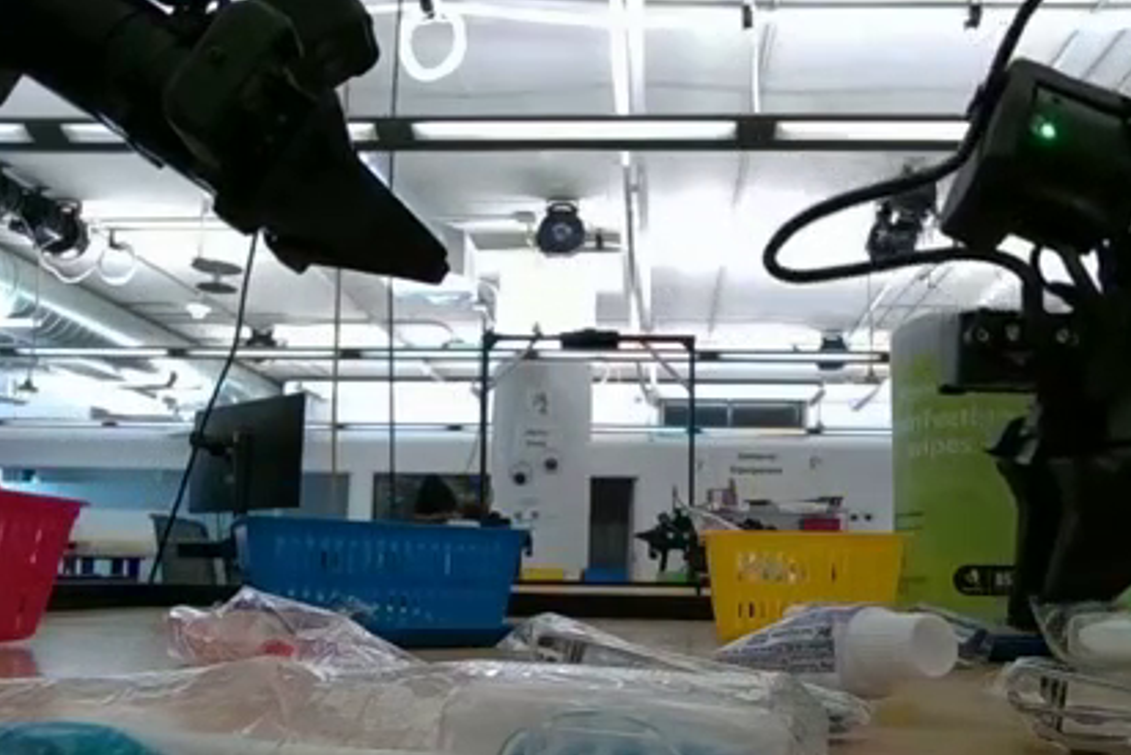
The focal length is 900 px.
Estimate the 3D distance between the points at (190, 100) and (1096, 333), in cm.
35.0
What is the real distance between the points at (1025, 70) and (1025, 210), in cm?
6.3
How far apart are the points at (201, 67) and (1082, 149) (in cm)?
33.0
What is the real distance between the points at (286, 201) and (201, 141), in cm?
5.9
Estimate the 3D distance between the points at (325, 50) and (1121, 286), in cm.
35.6
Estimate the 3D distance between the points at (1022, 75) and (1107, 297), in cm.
10.1
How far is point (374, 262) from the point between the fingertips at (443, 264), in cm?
3.5
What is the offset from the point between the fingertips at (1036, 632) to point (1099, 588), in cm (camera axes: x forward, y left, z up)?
-2.9, -1.2, 2.3
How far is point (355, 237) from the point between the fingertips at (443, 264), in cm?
4.4
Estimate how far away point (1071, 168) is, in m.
0.355
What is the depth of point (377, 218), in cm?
38.5
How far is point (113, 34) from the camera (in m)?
0.367
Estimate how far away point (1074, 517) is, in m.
0.357
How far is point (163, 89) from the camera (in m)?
0.308
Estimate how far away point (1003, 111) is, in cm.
35.6
